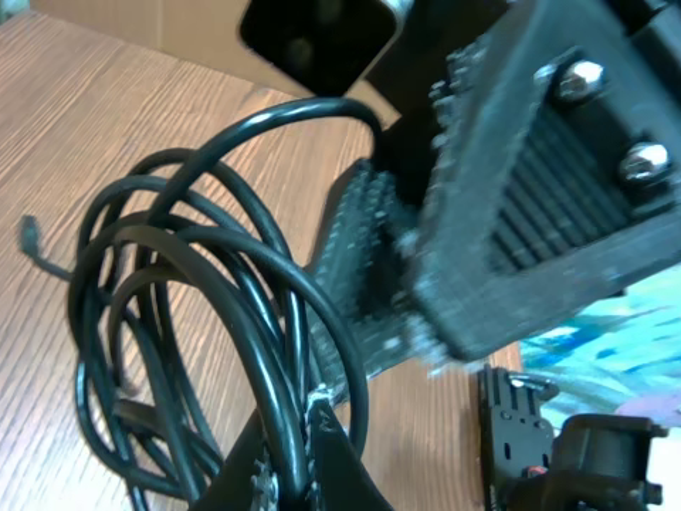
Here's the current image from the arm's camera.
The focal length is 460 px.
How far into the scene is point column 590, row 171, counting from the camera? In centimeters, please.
9.2 centimeters
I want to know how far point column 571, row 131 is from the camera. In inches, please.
3.6 inches
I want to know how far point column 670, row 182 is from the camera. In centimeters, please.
9.0 centimeters
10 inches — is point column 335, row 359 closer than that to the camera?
yes
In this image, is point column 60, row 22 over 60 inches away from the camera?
no
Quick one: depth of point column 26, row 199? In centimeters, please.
47.8 centimeters
